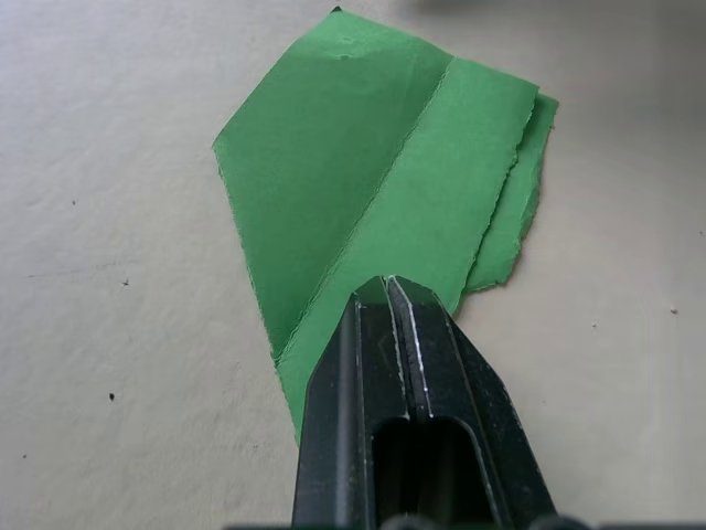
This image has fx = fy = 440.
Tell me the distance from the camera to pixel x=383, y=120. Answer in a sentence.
The depth is 12.8 cm.

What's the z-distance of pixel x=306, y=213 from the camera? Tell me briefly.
Depth: 11.4 cm.

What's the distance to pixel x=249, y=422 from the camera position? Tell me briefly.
Depth: 9.3 cm.

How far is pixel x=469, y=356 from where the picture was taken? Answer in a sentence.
It's about 6.9 cm away.

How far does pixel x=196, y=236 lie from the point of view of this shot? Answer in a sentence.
I'd estimate 11.2 cm.

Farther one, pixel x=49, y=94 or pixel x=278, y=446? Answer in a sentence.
Pixel x=49, y=94 is the more distant one.

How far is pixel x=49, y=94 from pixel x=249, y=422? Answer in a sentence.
I get 11.5 cm.

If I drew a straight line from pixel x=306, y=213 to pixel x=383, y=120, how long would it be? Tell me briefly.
About 3.9 cm.

